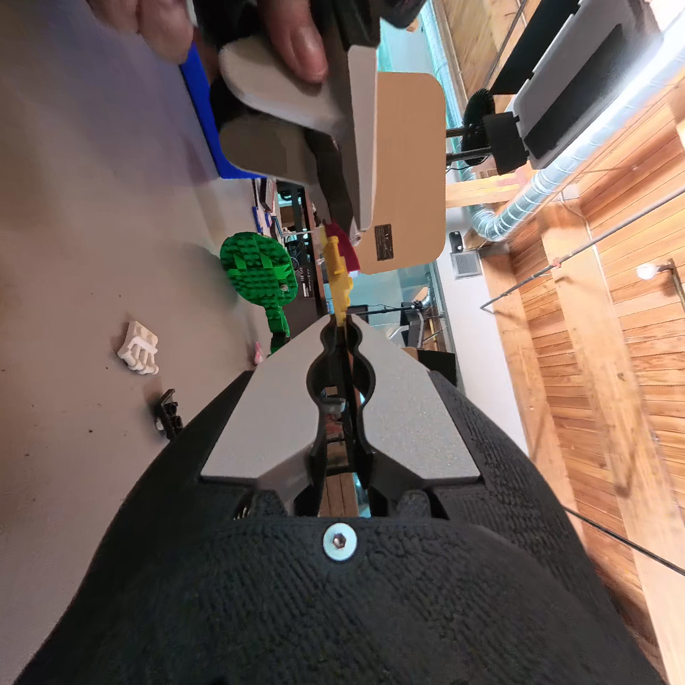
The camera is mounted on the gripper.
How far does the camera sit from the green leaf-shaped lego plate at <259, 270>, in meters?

0.266

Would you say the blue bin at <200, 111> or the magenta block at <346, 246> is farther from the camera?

blue bin

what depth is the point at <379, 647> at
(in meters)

0.039

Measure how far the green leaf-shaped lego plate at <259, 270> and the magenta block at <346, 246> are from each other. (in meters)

0.151

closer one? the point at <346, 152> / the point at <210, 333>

point at <346, 152>

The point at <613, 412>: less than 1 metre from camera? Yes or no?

no

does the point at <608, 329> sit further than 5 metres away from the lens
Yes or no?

no

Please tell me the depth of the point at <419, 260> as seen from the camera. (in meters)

0.643

